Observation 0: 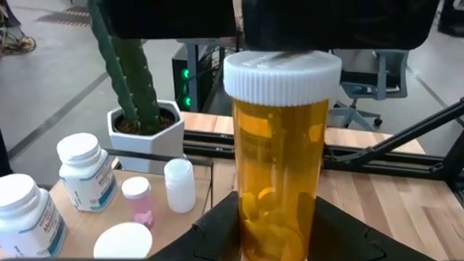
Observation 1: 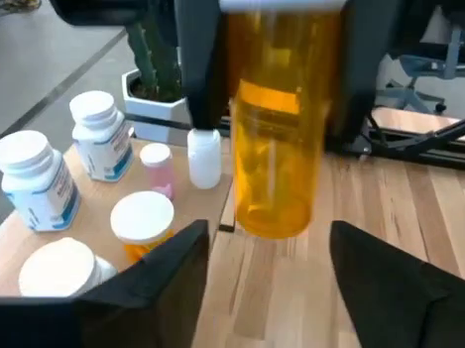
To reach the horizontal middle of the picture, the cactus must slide right.
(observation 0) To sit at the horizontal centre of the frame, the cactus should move right.
